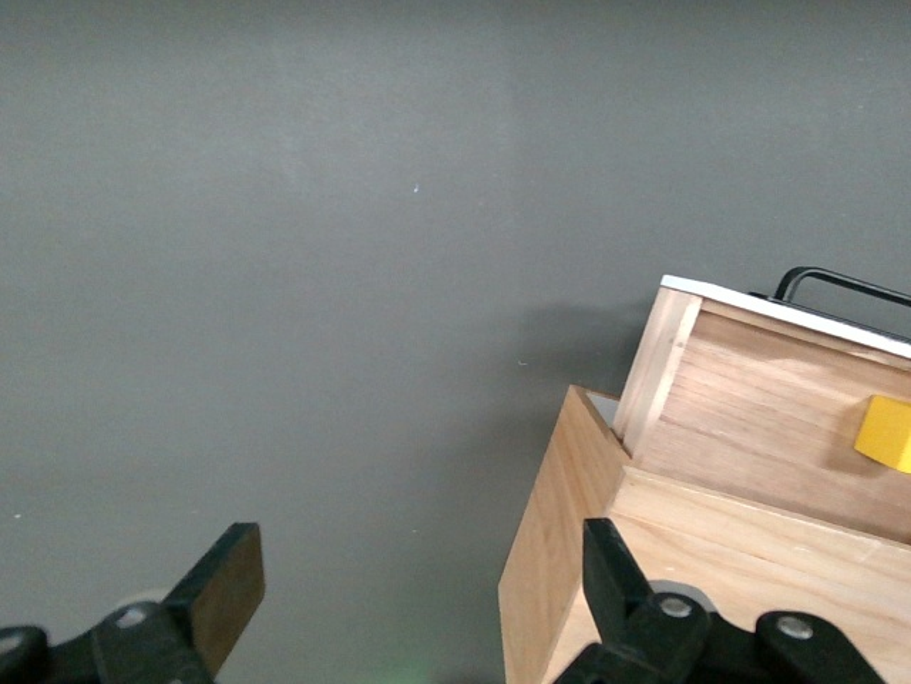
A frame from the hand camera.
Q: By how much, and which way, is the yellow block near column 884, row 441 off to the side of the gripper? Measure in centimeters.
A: 33.5 cm to the right.
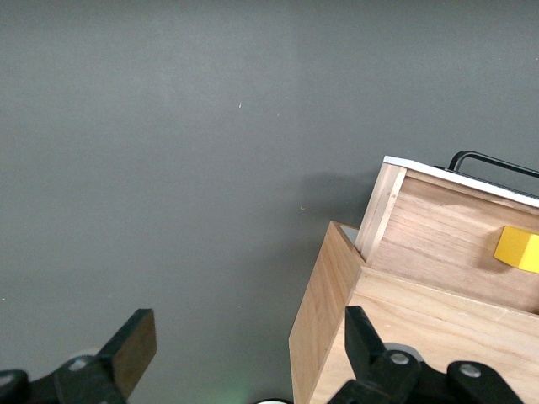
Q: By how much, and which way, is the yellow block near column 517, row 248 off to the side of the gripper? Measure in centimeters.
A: 32.9 cm to the right.
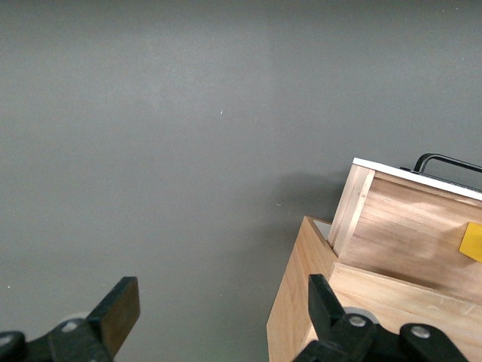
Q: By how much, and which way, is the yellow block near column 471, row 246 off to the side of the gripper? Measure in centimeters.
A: 33.9 cm to the right.
